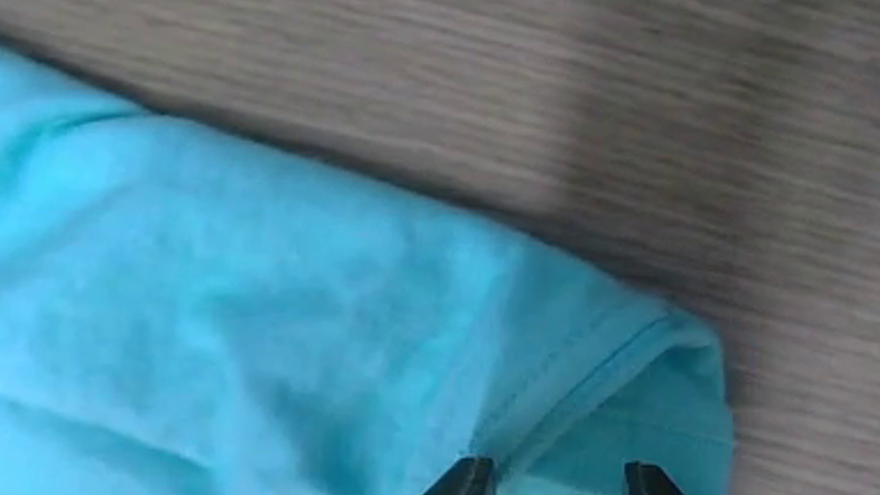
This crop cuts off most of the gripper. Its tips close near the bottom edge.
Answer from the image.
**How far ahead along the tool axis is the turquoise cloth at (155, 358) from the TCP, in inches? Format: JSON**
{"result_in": 0.8}

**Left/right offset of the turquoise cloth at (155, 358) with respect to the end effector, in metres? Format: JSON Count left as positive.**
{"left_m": 0.070}

